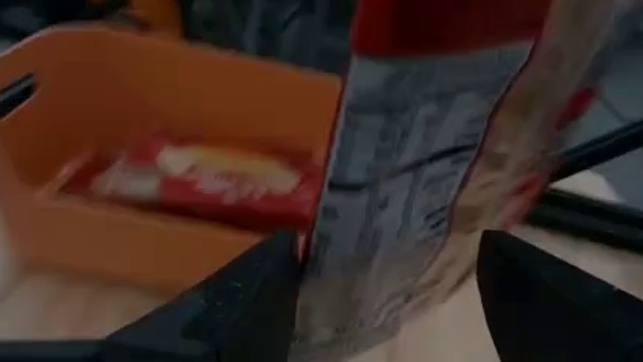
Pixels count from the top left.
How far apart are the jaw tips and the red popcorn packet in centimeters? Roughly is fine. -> 28
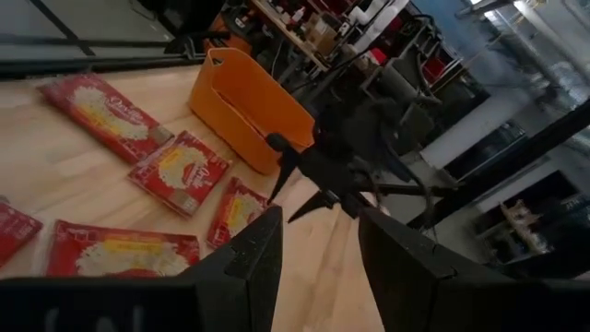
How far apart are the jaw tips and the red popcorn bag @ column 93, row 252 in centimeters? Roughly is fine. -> 32
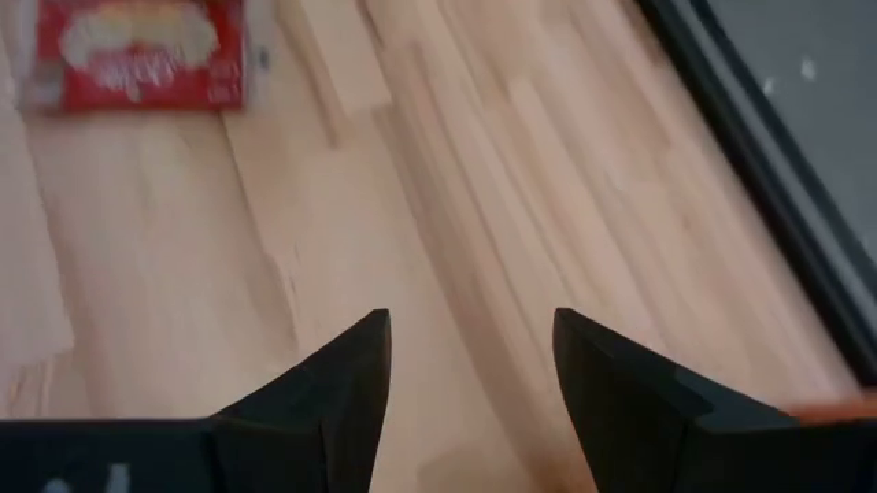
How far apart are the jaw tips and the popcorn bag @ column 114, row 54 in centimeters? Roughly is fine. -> 40
